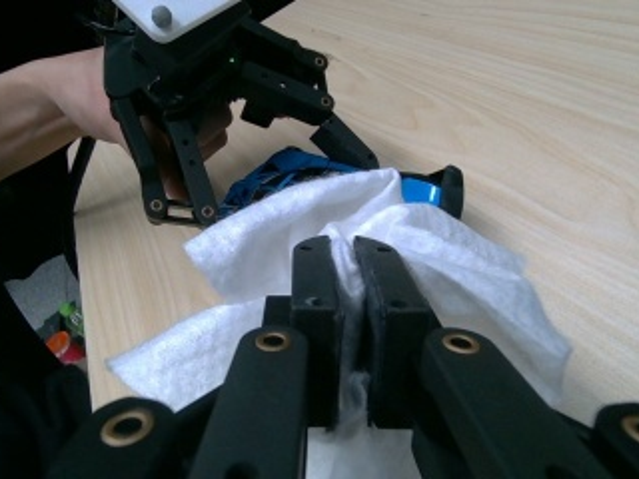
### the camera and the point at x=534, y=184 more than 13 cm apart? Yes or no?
Yes.

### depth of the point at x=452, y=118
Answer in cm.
26.4 cm.

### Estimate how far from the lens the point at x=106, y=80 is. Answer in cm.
18.4 cm.

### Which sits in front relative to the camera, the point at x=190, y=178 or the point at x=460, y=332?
The point at x=460, y=332.

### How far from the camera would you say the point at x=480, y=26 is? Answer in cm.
32.5 cm.

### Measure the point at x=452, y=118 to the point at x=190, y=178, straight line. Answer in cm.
16.1 cm.

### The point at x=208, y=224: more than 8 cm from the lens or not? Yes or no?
Yes.

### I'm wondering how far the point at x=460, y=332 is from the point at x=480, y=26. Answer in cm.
32.1 cm.

